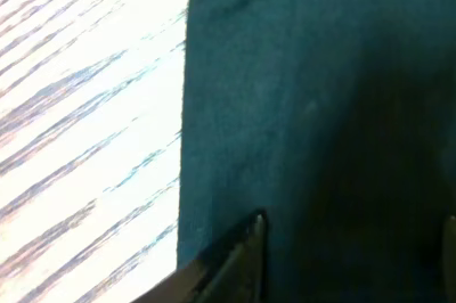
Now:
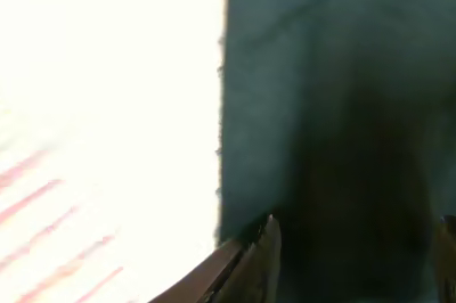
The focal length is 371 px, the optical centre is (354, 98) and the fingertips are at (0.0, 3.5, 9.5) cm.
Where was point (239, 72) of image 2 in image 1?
[207, 42]
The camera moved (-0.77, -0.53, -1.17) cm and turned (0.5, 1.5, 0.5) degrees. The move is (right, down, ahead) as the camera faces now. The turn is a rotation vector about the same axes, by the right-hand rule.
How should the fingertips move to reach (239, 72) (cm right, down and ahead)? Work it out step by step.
In image 1: (207, 42)
Lens distortion: small
With the camera's turn undone = (207, 42) rotated by (-0.5, -1.5, -0.5) degrees = (195, 46)
Shift in x = 195 − 239 = -44 px
Pixels from centre = 195 − 354 = -159 px
Depth = (focal length × move right − pixels from centre × move ahead) / shift = (371 × (-0.77) − (-159) × (-1.17)) / (-44) = (-285.67 − 186.03) / (-44) = -471.7 / (-44) = 10.7 cm
Right of the camera = (x − centre x) × depth / focal length = (239 − 354) × 10.7 / 371 = -3.3 cm
Down from the camera = (y − centre y) × depth / focal length = (72 − 98) × 10.7 / 371 = -0.7 cm
From the fingertips = (right, down, depth) − fingertips = (-3.3, -0.7, 10.7) − (0.0, 3.5, 9.5) = (-3.3, -4.2, 1.2) cm
Would closing now pinch that exact spot? no
